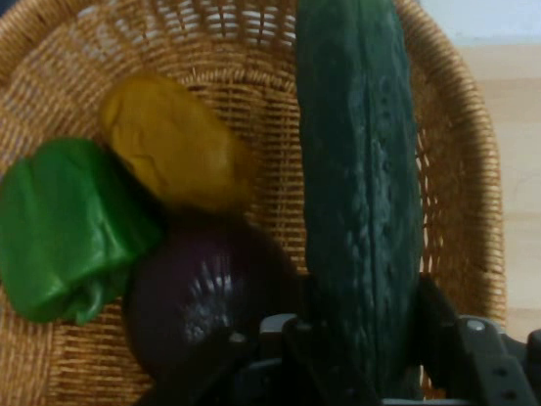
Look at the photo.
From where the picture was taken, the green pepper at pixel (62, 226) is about 0.266 meters away.
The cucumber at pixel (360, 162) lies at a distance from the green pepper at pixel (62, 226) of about 0.165 meters.
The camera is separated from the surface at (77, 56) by 0.320 meters.
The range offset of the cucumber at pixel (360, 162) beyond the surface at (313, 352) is 0.029 meters.
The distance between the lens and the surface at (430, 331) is 0.149 meters.
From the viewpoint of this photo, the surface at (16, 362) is 0.316 meters away.
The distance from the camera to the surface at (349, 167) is 0.151 meters.
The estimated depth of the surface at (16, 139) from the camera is 0.318 meters.
